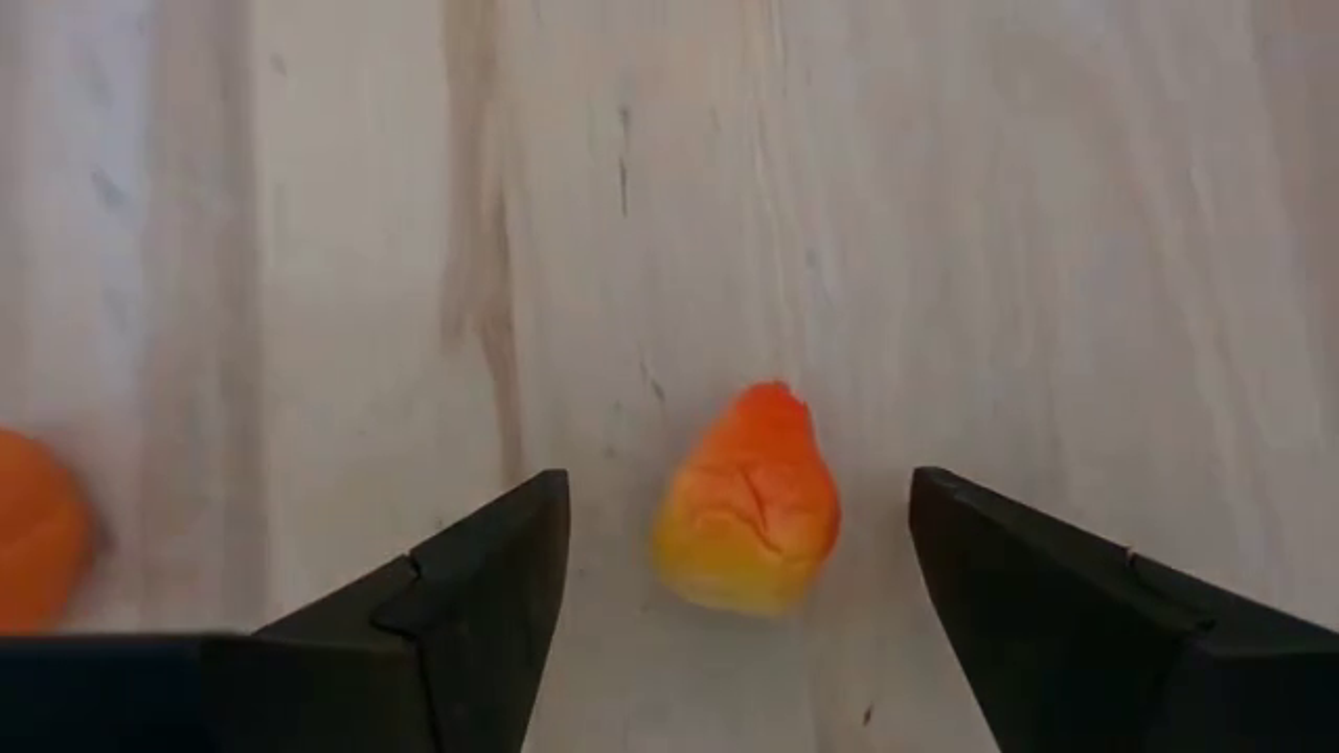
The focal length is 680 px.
> Measure the width of the small orange fruit at pixel x=750, y=511 from the image. Use cm. A rough figure will do.
~2 cm
> Depth of the small orange fruit at pixel x=750, y=511 from the viewer? Use cm. A rough figure will do.
~9 cm
